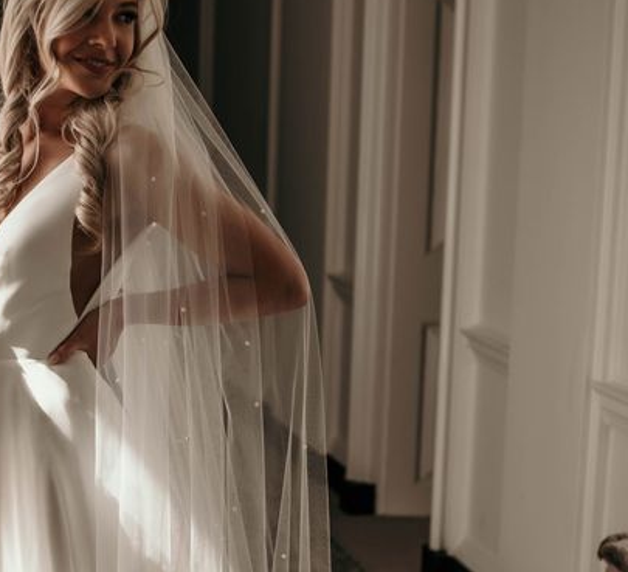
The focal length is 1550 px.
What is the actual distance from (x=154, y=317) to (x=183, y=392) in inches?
6.3

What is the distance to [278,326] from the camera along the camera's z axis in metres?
2.98

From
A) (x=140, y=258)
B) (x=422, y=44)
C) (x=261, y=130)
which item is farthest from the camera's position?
(x=261, y=130)

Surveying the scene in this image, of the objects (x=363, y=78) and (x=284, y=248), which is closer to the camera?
(x=284, y=248)

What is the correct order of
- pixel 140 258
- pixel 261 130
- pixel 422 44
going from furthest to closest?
pixel 261 130, pixel 422 44, pixel 140 258

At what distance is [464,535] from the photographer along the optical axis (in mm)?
5835

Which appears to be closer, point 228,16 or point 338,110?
point 338,110

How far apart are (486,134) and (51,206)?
3.11m

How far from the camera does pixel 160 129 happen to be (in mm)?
2799

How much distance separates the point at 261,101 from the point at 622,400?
466 centimetres

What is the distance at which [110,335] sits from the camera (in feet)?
9.14

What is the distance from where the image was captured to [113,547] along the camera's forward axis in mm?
2789

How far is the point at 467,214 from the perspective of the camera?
5.74m

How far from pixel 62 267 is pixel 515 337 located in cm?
268

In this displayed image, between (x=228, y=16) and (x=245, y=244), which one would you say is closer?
(x=245, y=244)

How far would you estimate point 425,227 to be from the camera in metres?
7.01

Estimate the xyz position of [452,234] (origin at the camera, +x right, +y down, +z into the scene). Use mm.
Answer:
(512, -189, 5835)

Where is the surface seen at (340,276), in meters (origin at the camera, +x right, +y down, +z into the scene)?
(0.13, -0.04, 7.50)

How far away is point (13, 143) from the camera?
285 cm

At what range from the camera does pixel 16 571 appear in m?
2.80

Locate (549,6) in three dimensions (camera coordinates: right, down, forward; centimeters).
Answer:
(73, -87, 497)

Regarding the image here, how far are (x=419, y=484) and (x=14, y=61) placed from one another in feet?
15.3

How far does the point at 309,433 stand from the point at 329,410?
4.71 meters
